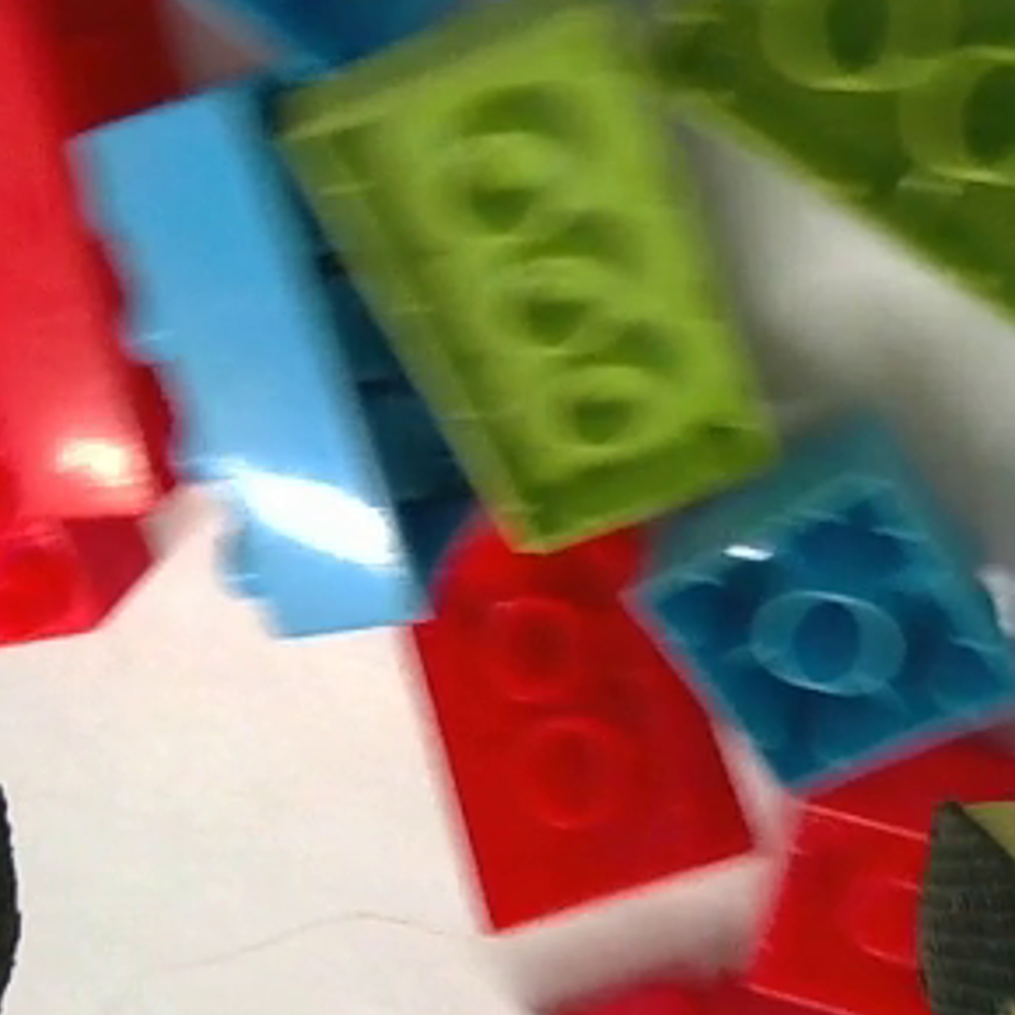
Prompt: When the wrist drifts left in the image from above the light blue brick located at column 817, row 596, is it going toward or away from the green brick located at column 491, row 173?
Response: toward

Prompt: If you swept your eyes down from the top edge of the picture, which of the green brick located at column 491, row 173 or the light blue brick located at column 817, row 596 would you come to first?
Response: the green brick

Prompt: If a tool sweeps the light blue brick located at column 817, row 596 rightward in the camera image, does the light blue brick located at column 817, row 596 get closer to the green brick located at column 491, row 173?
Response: no

